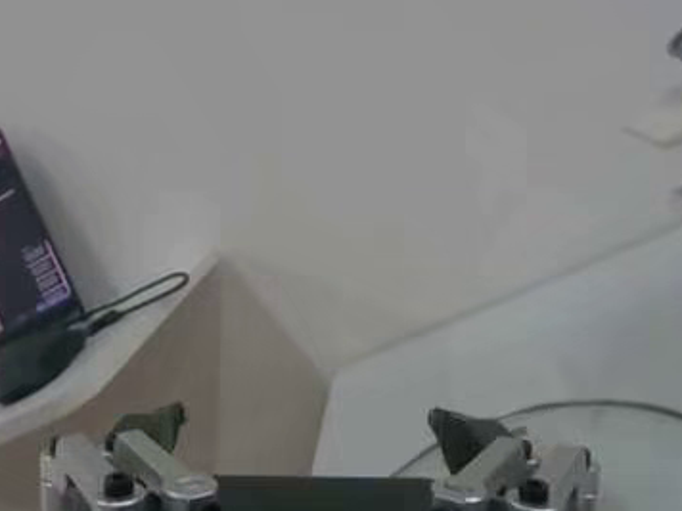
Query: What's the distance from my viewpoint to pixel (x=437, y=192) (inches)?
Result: 28.1 in.
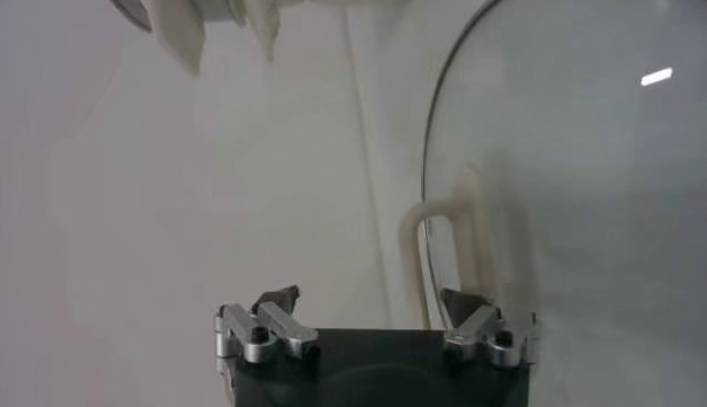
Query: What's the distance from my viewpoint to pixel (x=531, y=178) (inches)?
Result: 7.7 in.
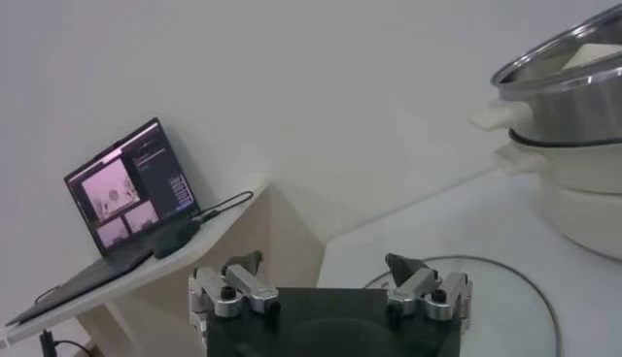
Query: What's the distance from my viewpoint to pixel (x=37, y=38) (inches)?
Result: 30.9 in.
